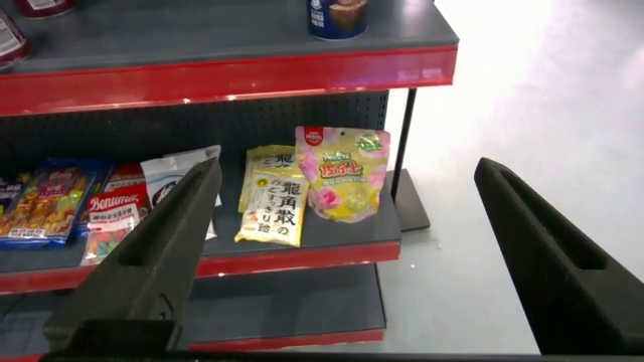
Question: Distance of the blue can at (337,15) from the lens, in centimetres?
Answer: 32.4 cm

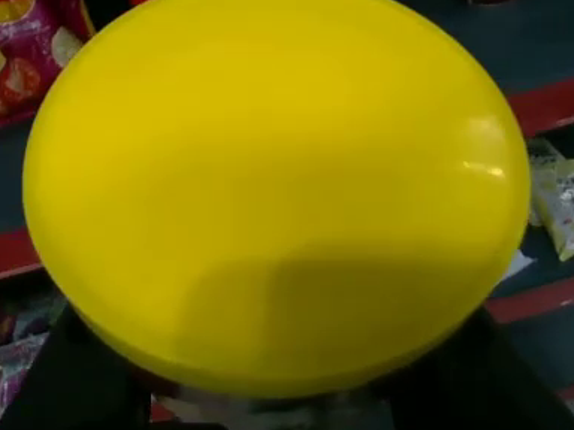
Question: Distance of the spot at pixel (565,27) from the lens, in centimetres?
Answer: 50.8 cm

